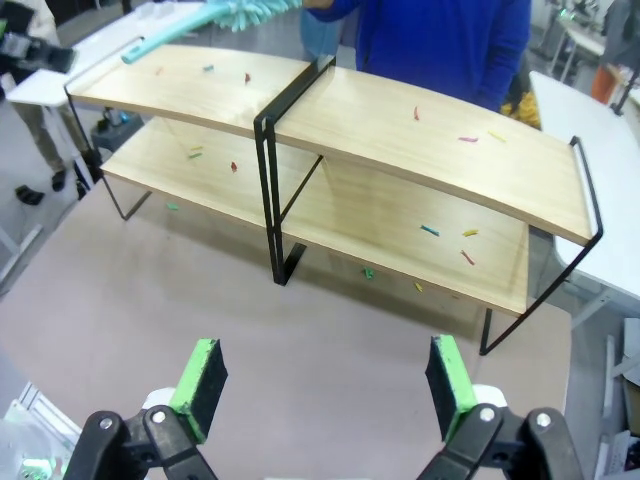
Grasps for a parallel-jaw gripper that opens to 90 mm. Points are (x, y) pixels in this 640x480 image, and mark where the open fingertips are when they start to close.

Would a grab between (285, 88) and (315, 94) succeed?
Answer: Yes

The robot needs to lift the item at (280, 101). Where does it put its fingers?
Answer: [[283, 83], [313, 105]]

